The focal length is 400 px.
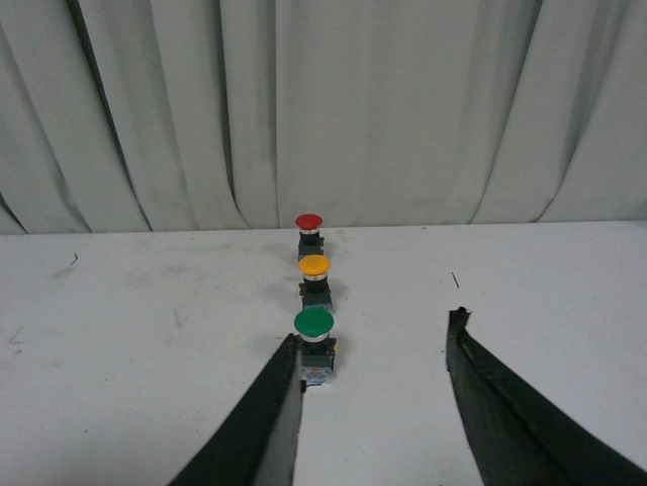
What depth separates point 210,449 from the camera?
0.064 meters

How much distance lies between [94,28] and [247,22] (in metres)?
0.191

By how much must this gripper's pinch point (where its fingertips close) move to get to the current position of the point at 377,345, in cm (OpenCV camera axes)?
(5.3, 8.8, 35.6)

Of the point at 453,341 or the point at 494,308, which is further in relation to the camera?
the point at 494,308

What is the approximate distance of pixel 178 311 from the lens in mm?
518

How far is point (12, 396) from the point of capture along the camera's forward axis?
409 millimetres

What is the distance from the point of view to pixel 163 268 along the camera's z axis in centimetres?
60.5

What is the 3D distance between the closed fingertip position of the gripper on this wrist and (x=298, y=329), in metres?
0.278

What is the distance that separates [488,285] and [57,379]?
53.4 centimetres

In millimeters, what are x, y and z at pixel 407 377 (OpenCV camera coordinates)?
(87, 134, 417)

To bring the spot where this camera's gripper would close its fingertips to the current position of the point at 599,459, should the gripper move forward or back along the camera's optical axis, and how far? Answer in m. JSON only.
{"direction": "back", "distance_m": 0.041}

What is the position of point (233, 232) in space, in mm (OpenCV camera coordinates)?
(-158, -27, 696)

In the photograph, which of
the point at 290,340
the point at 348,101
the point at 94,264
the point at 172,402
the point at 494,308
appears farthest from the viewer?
the point at 94,264

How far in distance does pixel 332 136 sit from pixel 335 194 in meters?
0.100

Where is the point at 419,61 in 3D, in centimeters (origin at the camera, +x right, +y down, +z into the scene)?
(12.6, -24.8, 53.2)

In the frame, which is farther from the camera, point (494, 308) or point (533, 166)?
point (533, 166)

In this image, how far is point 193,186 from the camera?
0.639 meters

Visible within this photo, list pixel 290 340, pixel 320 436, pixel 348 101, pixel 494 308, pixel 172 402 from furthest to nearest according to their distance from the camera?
pixel 348 101
pixel 494 308
pixel 172 402
pixel 320 436
pixel 290 340

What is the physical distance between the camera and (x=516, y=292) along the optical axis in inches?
21.10

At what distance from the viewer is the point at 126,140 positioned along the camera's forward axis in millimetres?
585

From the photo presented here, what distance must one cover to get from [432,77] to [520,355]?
0.371m

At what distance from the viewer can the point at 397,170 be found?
0.628 meters

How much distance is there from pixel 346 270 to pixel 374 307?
0.293 feet

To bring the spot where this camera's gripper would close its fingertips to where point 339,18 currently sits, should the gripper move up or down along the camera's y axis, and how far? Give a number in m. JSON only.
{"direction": "up", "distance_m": 0.312}

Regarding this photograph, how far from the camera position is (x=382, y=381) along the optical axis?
0.412 m

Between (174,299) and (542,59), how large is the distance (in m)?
0.586

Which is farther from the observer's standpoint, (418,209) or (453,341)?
(418,209)
